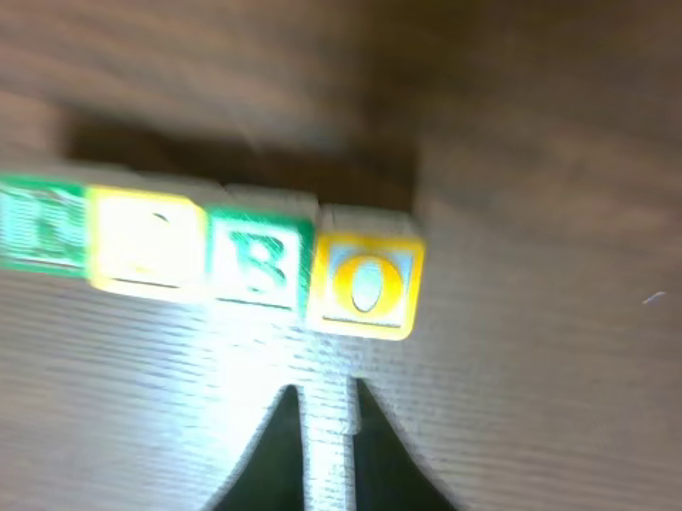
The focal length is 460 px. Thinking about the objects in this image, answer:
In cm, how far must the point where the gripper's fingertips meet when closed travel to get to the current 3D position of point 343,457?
9.7

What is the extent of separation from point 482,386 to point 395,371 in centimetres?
3.2

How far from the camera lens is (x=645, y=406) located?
0.569 feet

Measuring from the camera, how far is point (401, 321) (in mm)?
132

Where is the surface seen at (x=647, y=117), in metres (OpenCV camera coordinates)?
(0.094, -0.043, 0.146)

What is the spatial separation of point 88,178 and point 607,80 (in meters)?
0.158

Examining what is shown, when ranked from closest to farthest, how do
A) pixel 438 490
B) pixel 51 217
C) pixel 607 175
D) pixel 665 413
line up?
pixel 438 490 < pixel 51 217 < pixel 607 175 < pixel 665 413

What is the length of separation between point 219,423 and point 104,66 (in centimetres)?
13.4

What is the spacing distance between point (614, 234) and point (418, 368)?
7.9 centimetres

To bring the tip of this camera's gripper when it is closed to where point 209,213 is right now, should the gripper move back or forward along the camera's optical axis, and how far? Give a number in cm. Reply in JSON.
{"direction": "forward", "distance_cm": 2.9}

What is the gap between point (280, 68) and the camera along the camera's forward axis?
142mm

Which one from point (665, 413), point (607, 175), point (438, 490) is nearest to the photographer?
point (438, 490)

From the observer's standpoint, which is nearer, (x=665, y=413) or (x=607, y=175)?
(x=607, y=175)

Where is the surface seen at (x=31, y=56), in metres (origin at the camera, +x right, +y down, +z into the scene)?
(-0.099, -0.064, 0.141)

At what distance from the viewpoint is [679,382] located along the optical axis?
0.560ft

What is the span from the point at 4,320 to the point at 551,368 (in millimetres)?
203

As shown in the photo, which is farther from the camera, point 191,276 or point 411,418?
point 411,418

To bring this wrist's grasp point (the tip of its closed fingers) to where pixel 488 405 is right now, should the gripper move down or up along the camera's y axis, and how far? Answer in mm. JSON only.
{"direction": "down", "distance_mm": 21}

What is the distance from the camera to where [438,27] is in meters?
0.139

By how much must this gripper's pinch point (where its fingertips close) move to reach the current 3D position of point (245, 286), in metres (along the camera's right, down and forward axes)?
(-0.021, -0.026, 0.035)

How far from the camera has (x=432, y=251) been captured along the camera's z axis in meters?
0.158

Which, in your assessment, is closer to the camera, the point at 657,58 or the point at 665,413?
the point at 657,58

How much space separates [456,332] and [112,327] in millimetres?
126

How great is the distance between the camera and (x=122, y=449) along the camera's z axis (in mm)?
181

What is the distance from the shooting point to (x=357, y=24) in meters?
0.139

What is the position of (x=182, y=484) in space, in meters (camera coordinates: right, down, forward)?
(-0.065, 0.094, 0.185)

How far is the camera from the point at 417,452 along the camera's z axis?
18.0 centimetres
